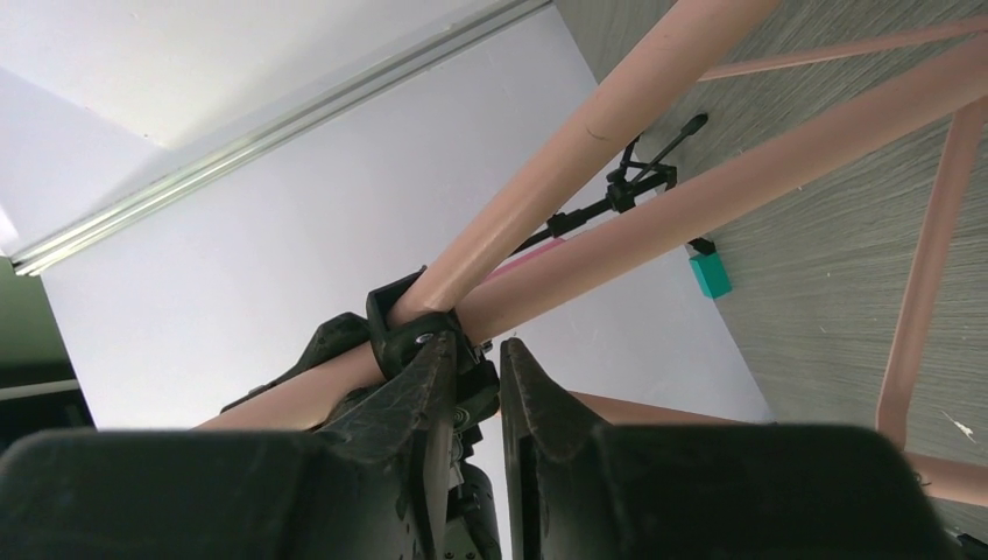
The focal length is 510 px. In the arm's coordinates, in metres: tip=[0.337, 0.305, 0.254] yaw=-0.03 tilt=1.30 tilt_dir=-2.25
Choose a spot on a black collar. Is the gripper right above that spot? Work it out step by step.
Black collar: pixel (395, 316)
Going straight down, the gripper lands: right of the image
Offset right in the image ≈ -0.018 m
Offset up in the image ≈ -0.004 m
Image right, in the arm's axes = (cos(yaw), sin(yaw)) = (cos(-0.03), sin(-0.03)) = (1.000, -0.030)
Image up, in the arm's axes = (-sin(yaw), cos(yaw)) = (0.030, 1.000)
Move = offset right * image right + offset up * image up = -0.018 * (1.000, -0.030) + (-0.004) * (0.030, 1.000) = (-0.018, -0.003) m
Target = tip + move = (0.337, 0.305) + (-0.018, -0.003) = (0.319, 0.302) m
Distance to move = sqrt((-0.018)^2 + (-0.003)^2) = 0.018 m
Lined up (within 0.02 m)? 0.018 < 0.02, so yes
